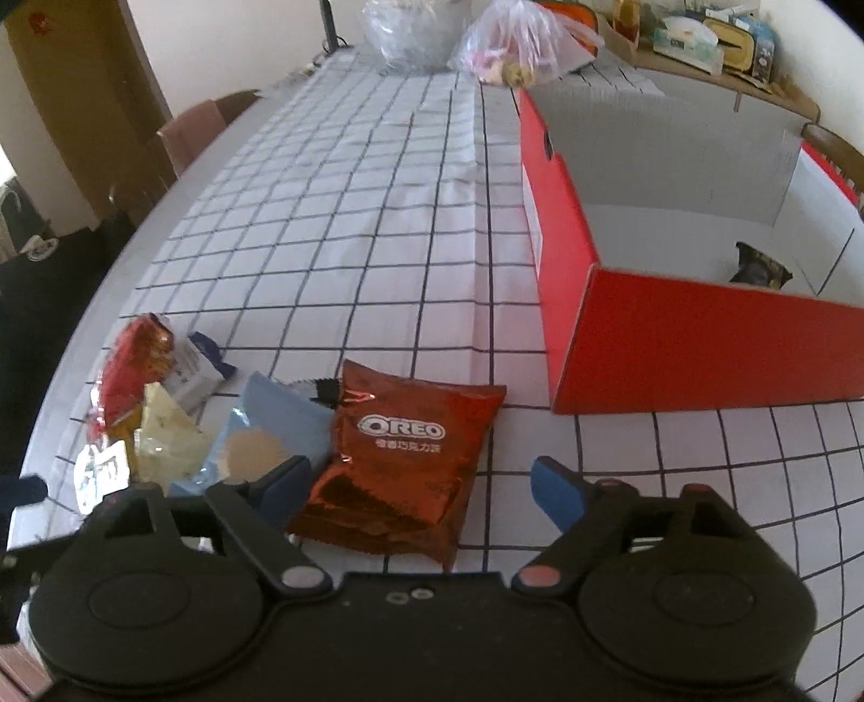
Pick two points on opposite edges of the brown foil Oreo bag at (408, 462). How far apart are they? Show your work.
Actual size ≈ 6.6 cm
Edges: (333, 440), (473, 482)
Size in the image = √((473 - 333)² + (482 - 440)²) = 146 px
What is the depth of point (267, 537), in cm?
6.6
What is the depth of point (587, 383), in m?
0.178
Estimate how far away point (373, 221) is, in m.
0.326
